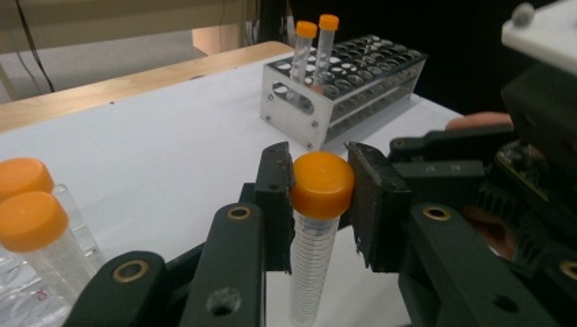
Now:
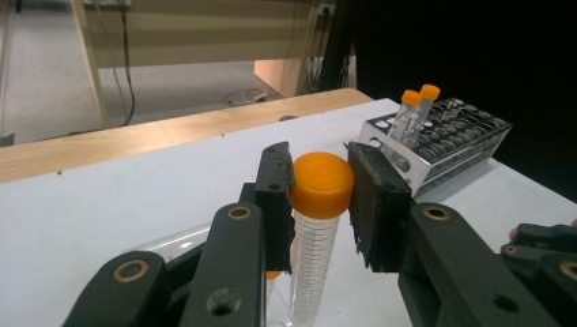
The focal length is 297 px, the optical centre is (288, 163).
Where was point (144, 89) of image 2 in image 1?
[69, 75]
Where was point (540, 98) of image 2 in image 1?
[467, 35]
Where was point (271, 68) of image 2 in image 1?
[210, 39]
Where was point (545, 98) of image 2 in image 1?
[471, 34]
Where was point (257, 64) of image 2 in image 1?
[195, 36]
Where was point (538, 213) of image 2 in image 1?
hidden
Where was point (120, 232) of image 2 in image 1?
out of view
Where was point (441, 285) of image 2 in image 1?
on the gripper
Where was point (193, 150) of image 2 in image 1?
[72, 123]
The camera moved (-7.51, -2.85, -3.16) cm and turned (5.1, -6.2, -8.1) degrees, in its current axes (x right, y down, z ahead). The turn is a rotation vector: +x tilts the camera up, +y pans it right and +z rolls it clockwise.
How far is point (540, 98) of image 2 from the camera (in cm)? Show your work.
Same point in image 1: (467, 35)
Lens distortion: small
Corrected for the turn = (467, 35) rotated by (-5.1, 6.2, 8.1) degrees = (523, 86)
Parallax in x = 523 - 540 = -17 px
Pixels from centre = 523 - 288 = 235 px
Depth = (focal length × move right - pixels from centre × move ahead) / parallax = (297 × (-7.51) - 235 × (-3.16)) / (-17) = (-2230.47 - (-742.6)) / (-17) = -1487.87 / (-17) = 87.5 cm
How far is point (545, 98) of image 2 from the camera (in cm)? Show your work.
Same point in image 1: (471, 34)
Lens distortion: small
Corrected for the turn = (471, 34) rotated by (-5.1, 6.2, 8.1) degrees = (528, 86)
Parallax in x = 528 - 545 = -17 px
Pixels from centre = 528 - 288 = 240 px
Depth = (focal length × move right - pixels from centre × move ahead) / parallax = (297 × (-7.51) - 240 × (-3.16)) / (-17) = (-2230.47 - (-758.4)) / (-17) = -1472.07 / (-17) = 86.6 cm
